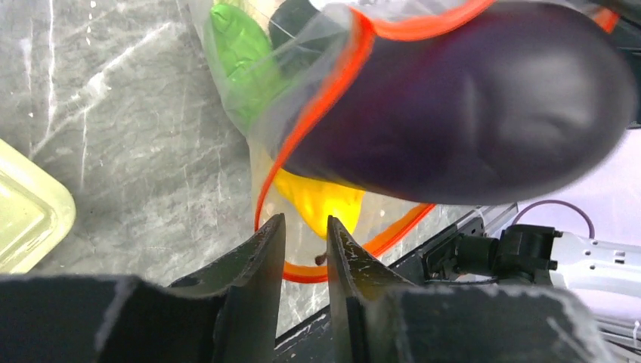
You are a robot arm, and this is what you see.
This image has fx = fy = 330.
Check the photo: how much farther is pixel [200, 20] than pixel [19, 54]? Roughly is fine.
0.08 meters
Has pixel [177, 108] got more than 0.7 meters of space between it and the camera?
nope
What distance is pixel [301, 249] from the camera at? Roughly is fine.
0.36 meters
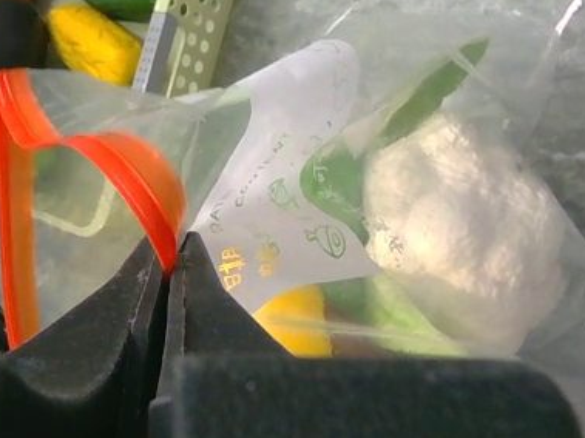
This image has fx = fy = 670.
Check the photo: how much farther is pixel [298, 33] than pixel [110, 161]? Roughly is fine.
0.32 meters
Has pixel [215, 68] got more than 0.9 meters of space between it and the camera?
nope
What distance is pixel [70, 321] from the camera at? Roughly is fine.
0.09 meters
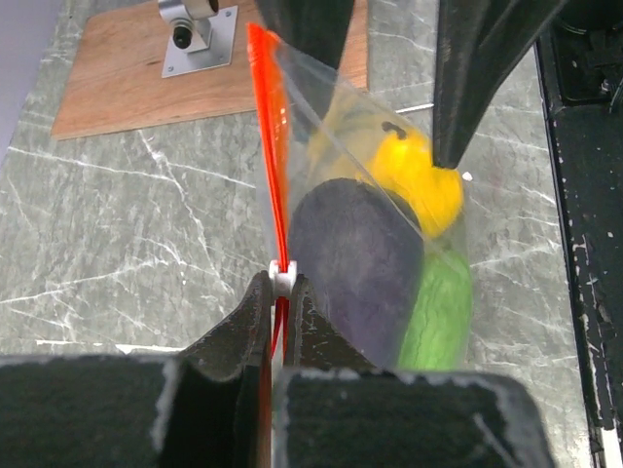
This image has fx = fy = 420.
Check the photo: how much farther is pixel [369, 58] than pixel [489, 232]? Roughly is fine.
0.11 meters
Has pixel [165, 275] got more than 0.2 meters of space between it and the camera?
yep
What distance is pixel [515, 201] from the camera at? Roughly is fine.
0.38 meters
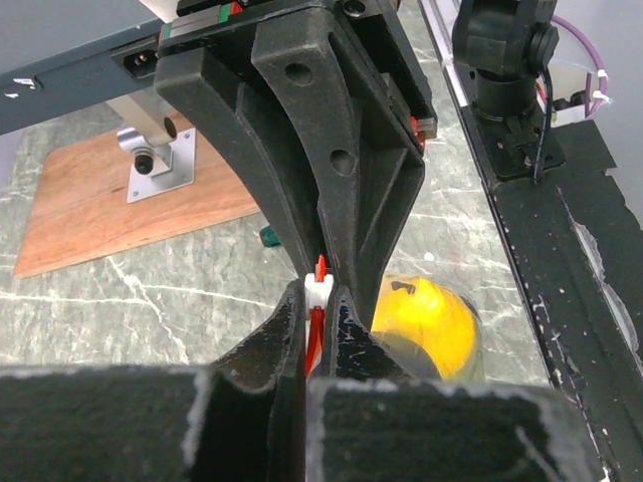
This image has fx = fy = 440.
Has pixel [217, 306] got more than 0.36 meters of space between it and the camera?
yep
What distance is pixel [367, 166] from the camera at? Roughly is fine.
0.17 meters
